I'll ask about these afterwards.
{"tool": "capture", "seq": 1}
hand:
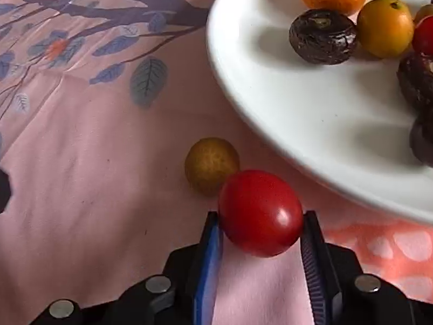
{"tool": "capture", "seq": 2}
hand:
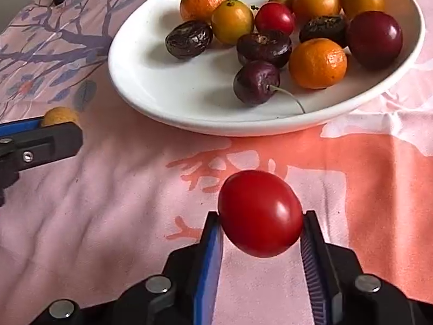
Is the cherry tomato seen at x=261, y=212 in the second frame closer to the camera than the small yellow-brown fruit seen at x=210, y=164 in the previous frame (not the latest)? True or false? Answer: True
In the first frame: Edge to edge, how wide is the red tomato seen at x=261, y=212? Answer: 3cm
